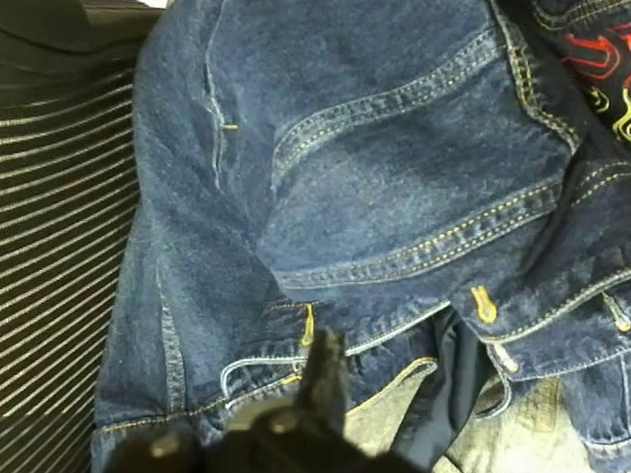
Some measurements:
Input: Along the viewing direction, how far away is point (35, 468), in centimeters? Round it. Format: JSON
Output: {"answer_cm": 45}
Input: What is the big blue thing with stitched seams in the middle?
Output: A denim garment
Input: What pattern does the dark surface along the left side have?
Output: It has thin, light stripes running across a dark background.
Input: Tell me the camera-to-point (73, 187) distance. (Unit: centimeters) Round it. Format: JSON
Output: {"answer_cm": 42}
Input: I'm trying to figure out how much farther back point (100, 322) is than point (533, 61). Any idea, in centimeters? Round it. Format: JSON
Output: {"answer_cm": 21}
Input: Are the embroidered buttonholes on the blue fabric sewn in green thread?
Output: No, the buttonholes that show clearly are sewn in yellow-orange thread.
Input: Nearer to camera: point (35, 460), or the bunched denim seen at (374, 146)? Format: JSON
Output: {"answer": "bunched denim seen at (374, 146)"}
